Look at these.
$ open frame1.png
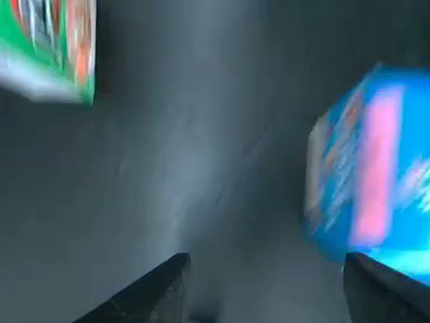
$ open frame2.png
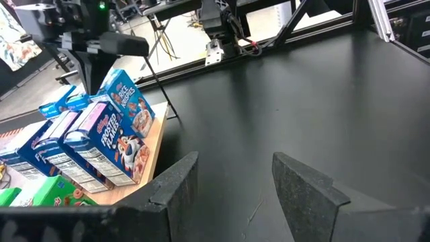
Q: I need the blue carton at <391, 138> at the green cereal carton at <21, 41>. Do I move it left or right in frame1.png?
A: Left.
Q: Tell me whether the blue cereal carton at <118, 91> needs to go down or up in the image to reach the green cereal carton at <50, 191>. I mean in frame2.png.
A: Down.
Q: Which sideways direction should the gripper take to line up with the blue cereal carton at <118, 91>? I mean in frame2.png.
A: Left.
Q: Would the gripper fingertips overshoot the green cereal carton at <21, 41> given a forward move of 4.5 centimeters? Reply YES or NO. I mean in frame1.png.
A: NO.
